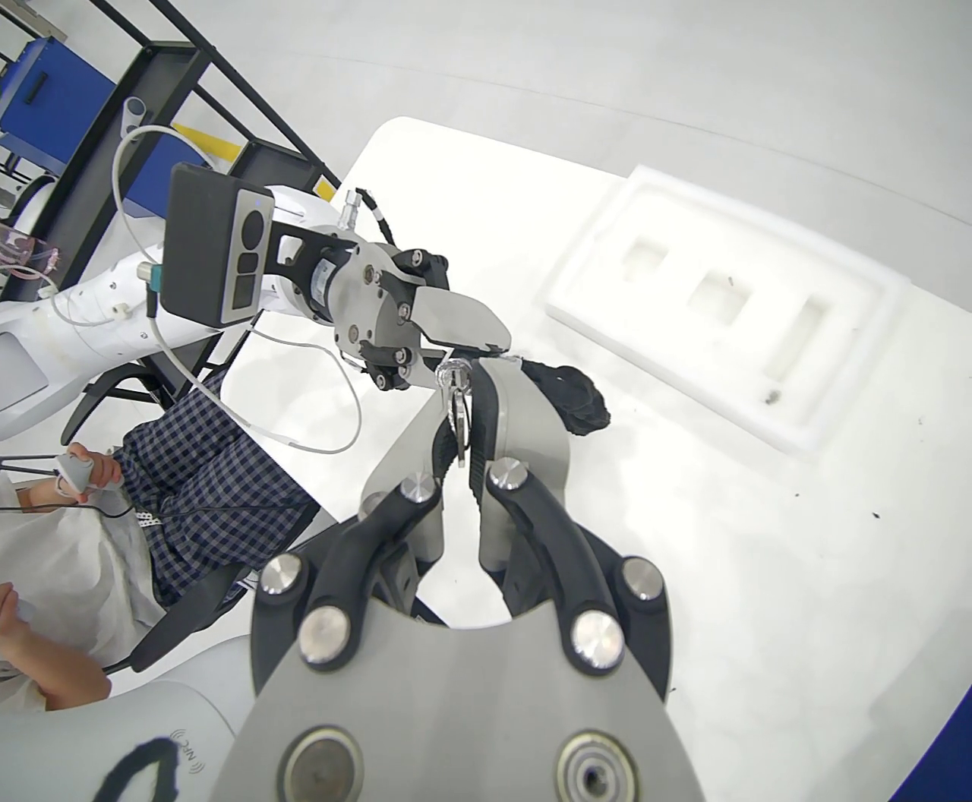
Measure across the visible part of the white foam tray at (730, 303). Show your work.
Physical span ≈ 21.2 cm
Edge pixels: (672, 386), (771, 214)
Span in pixels = √((771 − 672)² + (386 − 214)²) = 198 px
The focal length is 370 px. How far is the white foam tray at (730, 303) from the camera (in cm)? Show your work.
Depth = focal length × physical span / span in pixels = 370 × 21.2 / 198 = 39.6 cm
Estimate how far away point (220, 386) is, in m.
0.683
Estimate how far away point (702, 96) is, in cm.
105.6
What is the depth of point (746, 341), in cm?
36.5
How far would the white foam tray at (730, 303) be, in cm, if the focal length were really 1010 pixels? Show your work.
Depth = focal length × physical span / span in pixels = 1010 × 21.2 / 198 = 108.1 cm
